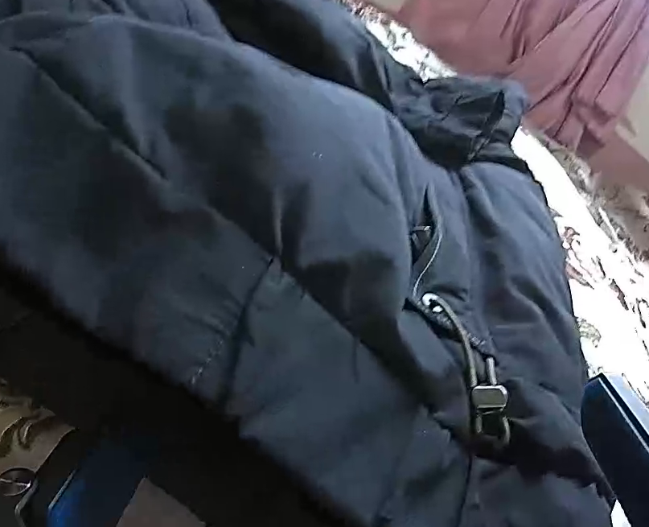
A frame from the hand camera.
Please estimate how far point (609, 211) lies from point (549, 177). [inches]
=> 28.0 inches
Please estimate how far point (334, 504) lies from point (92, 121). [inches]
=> 3.9 inches
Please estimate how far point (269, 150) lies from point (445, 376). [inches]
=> 2.8 inches
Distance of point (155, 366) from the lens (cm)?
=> 9.0 centimetres
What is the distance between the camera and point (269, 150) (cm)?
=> 11.9 centimetres
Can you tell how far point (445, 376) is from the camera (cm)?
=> 12.1 centimetres
